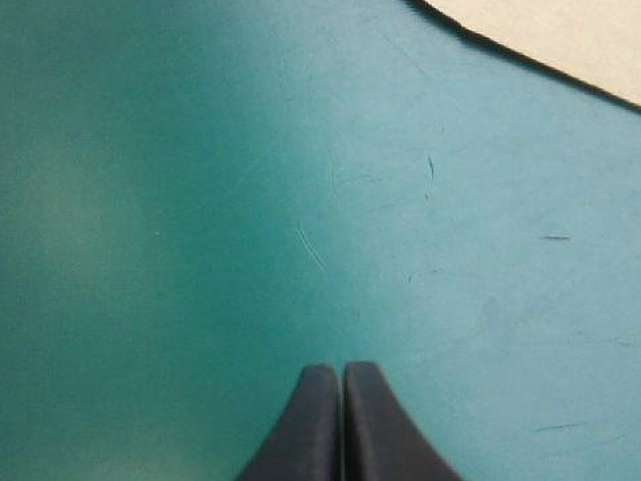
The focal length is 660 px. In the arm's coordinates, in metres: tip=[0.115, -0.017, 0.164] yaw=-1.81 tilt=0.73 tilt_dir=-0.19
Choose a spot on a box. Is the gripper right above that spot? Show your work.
Box: at (634, 16)
Going straight down, the gripper lands at: (355, 451)
Error right in the picture ~ 0.116 m
Error up in the picture ~ 0.159 m
Picture right, in the arm's axes = (cos(yaw), sin(yaw)) = (cos(-1.81), sin(-1.81)) = (-0.237, -0.972)
Picture up, in the arm's axes = (-sin(yaw), cos(yaw)) = (0.972, -0.237)
Move = error right * picture right + error up * picture up = 0.116 * (-0.237, -0.972) + 0.159 * (0.972, -0.237) = (0.127, -0.150) m
Target = tip + move = (0.115, -0.017) + (0.127, -0.150) = (0.242, -0.167) m
Distance to move = sqrt(0.127**2 + (-0.150)**2) = 0.197 m
Lined up (within 0.02 m)? 0.197 >= 0.02, so no
